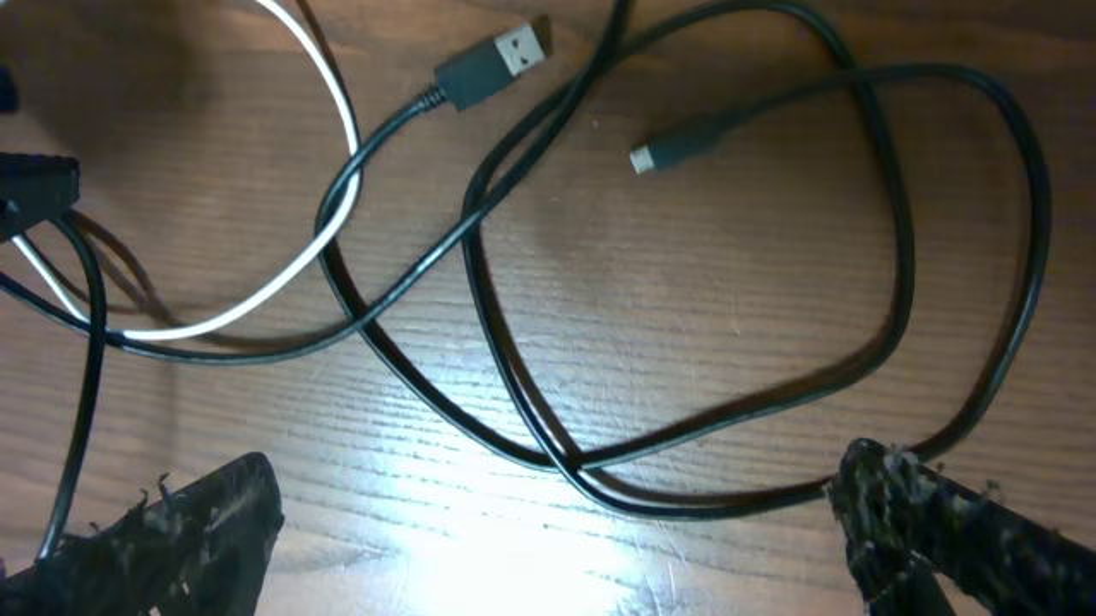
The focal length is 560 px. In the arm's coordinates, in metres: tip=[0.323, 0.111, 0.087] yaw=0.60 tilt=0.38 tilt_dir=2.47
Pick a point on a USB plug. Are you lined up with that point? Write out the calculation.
USB plug: at (485, 69)
Going straight down, the gripper lands at: (576, 387)
Offset right in the image ≈ -0.029 m
Offset up in the image ≈ 0.103 m
Image right, in the arm's axes = (cos(yaw), sin(yaw)) = (cos(0.60), sin(0.60)) = (0.825, 0.565)
Image up, in the arm's axes = (-sin(yaw), cos(yaw)) = (-0.565, 0.825)
Move = offset right × image right + offset up × image up = -0.029 × (0.825, 0.565) + 0.103 × (-0.565, 0.825) = (-0.082, 0.069) m
Goal = tip + move = (0.323, 0.111) + (-0.082, 0.069) = (0.241, 0.180) m
Distance to move = √((-0.082)² + 0.069²) = 0.107 m
Lined up (within 0.02 m)? 0.107 ≥ 0.02, so no
